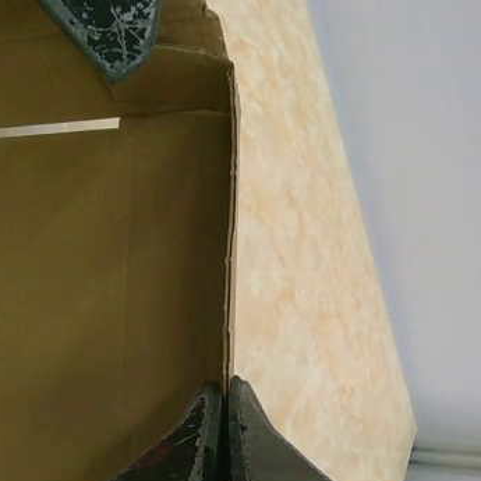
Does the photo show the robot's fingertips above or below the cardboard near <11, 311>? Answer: below
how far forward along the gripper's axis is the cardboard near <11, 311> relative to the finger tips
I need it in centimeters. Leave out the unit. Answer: 3.4
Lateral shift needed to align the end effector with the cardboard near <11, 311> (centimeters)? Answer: 7.0 to the left
